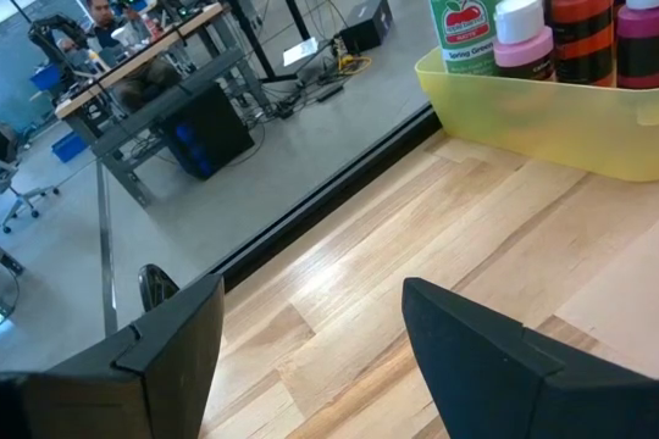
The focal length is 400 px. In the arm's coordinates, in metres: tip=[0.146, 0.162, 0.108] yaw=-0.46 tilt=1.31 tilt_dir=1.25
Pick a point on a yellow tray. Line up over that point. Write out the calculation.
Yellow tray: pixel (590, 128)
Going straight down, the gripper lands: below the picture
Gap right in the picture ≈ 0.143 m
Gap up in the picture ≈ 0.135 m
Picture right, in the arm's axes = (cos(yaw), sin(yaw)) = (cos(-0.46), sin(-0.46)) = (0.896, -0.444)
Picture up, in the arm's axes = (-sin(yaw), cos(yaw)) = (0.444, 0.896)
Move = gap right · picture right + gap up · picture up = 0.143 · (0.896, -0.444) + 0.135 · (0.444, 0.896) = (0.188, 0.057) m
Target = tip + move = (0.146, 0.162) + (0.188, 0.057) = (0.334, 0.219) m
Length of the move = √(0.188² + 0.057²) = 0.196 m
Lined up before moving (within 0.02 m)? 0.196 ≥ 0.02, so no
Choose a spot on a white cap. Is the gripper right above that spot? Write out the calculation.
White cap: pixel (520, 20)
Going straight down, the gripper lands: below the picture
Gap right in the picture ≈ 0.142 m
Gap up in the picture ≈ 0.197 m
Picture right, in the arm's axes = (cos(yaw), sin(yaw)) = (cos(-0.46), sin(-0.46)) = (0.896, -0.444)
Picture up, in the arm's axes = (-sin(yaw), cos(yaw)) = (0.444, 0.896)
Move = gap right · picture right + gap up · picture up = 0.142 · (0.896, -0.444) + 0.197 · (0.444, 0.896) = (0.215, 0.113) m
Target = tip + move = (0.146, 0.162) + (0.215, 0.113) = (0.361, 0.275) m
Length of the move = √(0.215² + 0.113²) = 0.243 m
Lined up (within 0.02 m)? 0.243 ≥ 0.02, so no
